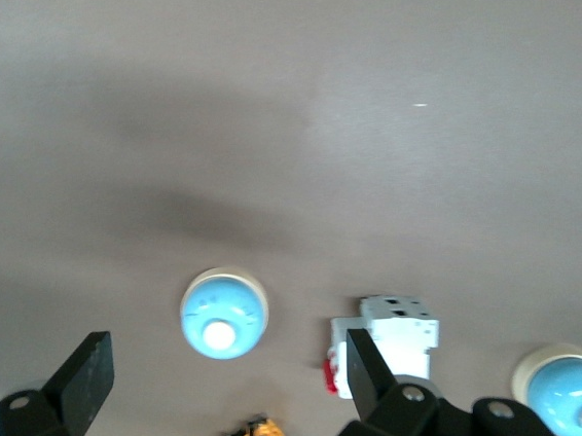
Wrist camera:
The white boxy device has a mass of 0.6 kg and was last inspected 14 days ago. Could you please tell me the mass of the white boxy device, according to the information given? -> The white boxy device has a mass of 0.6 kg.
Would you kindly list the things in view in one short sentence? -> There are two round blue-topped objects with pale rims, a white boxy device with a red part, a partly visible orange and black item, and black gripper parts on a grey surface.
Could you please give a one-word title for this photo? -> Workspace
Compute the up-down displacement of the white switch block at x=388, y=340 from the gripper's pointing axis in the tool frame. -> Down 5.3 cm
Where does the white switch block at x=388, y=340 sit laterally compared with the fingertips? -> Right 10.2 cm
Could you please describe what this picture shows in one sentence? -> Black gripper parts reach in from the bottom of the view over a plain grey surface, where a few small objects lie near the lower edge.
